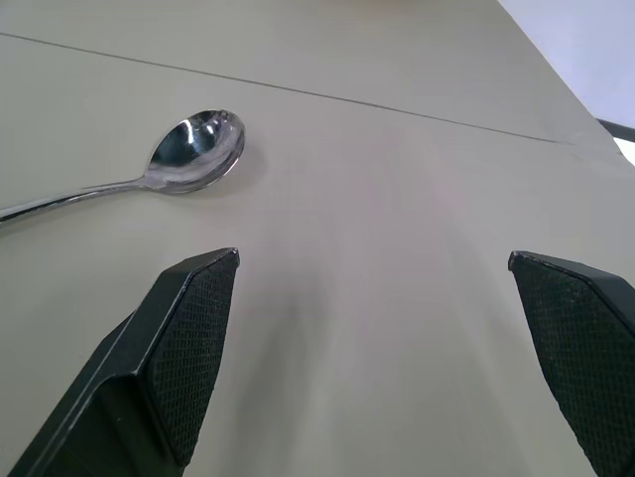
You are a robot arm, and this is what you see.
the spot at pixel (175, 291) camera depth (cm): 7.0
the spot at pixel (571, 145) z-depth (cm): 33.1
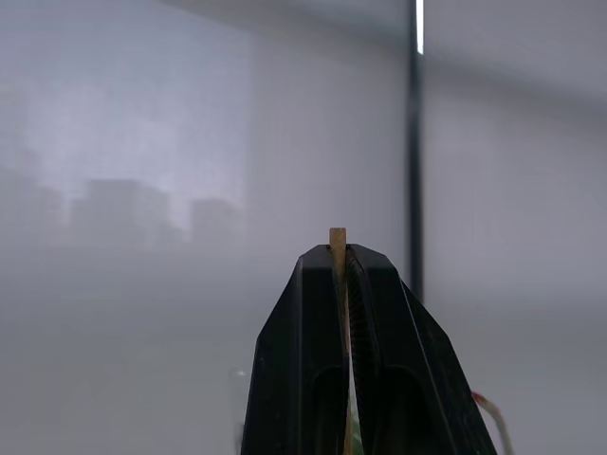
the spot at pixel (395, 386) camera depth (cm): 6.1
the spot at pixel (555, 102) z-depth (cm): 81.9
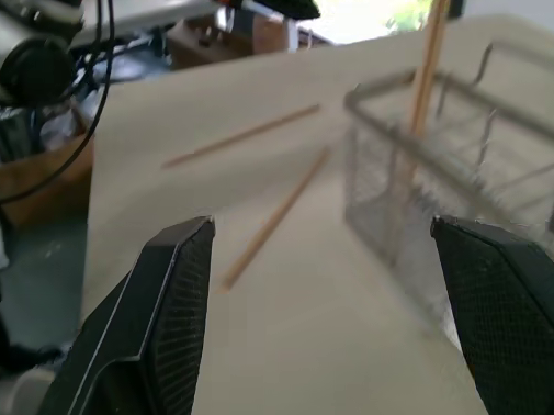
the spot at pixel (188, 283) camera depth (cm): 7.6
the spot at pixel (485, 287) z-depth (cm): 7.9
